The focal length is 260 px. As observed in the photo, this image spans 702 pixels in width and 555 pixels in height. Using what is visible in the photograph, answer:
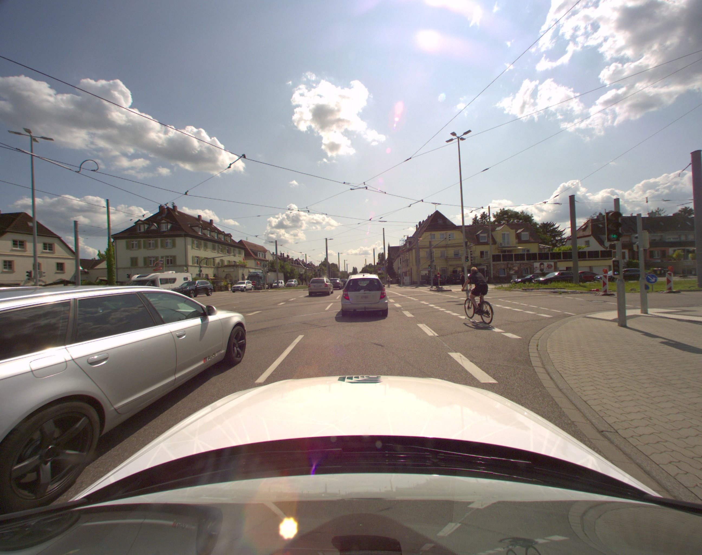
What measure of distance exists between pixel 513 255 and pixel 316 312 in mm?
37325

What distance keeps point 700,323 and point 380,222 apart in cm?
1489

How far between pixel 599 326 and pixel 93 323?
405 inches

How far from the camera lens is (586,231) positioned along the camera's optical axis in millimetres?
48795

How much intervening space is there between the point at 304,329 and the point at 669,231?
226ft

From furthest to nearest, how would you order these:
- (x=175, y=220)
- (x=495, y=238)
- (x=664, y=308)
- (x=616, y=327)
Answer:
(x=175, y=220) > (x=495, y=238) > (x=664, y=308) > (x=616, y=327)

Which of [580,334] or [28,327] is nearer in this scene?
[28,327]

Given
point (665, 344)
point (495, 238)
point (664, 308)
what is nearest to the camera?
point (665, 344)

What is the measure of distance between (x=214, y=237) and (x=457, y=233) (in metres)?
48.7

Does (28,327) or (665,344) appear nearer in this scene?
(28,327)

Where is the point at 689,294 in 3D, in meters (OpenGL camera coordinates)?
(17.80, -1.01, -14.00)

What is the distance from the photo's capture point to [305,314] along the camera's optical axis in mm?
11010

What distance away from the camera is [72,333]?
2.40 m

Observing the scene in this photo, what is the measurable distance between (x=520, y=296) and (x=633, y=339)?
36.2ft

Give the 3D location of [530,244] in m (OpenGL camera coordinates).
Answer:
(29.19, 5.25, -43.88)

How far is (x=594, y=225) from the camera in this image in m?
48.5

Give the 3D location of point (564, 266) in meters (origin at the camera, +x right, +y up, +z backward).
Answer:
(30.81, 1.35, -38.82)

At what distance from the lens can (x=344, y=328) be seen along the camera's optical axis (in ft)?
25.3

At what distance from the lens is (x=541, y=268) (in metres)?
38.8

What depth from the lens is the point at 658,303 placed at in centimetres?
1173

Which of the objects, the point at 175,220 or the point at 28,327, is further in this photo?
the point at 175,220

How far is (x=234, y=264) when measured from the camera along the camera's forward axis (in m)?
54.6

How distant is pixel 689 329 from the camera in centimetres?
635
